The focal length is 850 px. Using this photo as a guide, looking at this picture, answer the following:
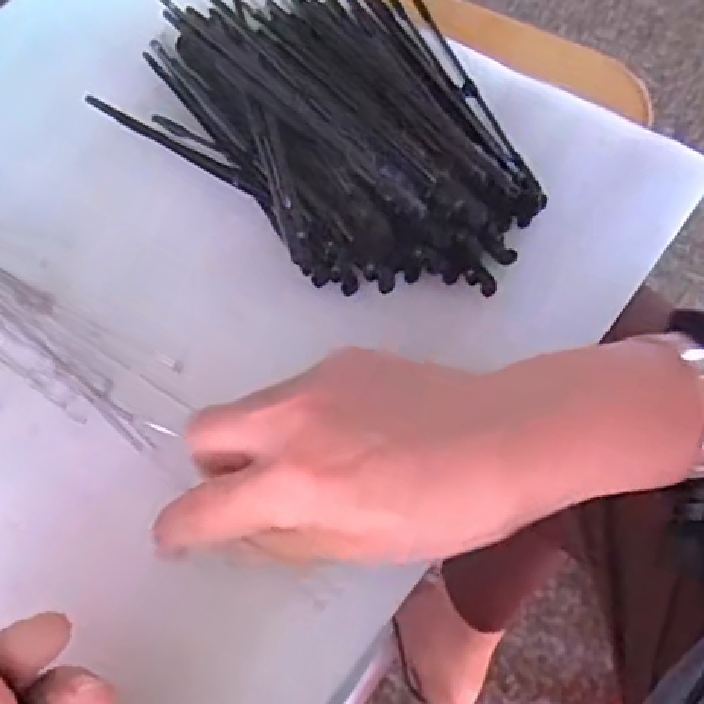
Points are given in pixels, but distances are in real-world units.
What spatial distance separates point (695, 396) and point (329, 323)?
6.29 inches

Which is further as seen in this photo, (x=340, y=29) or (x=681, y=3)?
(x=681, y=3)

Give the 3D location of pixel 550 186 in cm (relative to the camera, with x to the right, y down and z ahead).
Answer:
(9.2, -7.7, 38.6)

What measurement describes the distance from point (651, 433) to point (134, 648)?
19.6cm

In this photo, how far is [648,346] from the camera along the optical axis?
29.4cm

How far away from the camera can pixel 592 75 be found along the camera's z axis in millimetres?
460

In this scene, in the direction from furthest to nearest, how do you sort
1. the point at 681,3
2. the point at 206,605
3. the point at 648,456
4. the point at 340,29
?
the point at 681,3 > the point at 340,29 > the point at 206,605 > the point at 648,456

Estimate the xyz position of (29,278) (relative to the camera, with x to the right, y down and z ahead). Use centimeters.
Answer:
(-14.3, -3.3, 39.1)

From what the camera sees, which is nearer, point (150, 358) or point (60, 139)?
point (150, 358)

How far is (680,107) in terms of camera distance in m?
1.47

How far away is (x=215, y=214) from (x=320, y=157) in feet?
0.19

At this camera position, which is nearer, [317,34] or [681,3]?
[317,34]

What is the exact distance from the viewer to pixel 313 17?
17.87 inches

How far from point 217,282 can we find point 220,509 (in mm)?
137

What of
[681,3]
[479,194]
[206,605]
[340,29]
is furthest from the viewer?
[681,3]

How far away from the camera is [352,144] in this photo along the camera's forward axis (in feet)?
1.26

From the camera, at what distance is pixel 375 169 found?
14.69 inches

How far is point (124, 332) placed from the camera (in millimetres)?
379

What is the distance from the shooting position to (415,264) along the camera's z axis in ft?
1.22

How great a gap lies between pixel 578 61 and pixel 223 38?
193 mm

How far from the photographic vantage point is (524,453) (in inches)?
10.76

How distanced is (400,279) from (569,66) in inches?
7.32

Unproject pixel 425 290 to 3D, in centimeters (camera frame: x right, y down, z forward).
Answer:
(3.3, -2.8, 37.5)
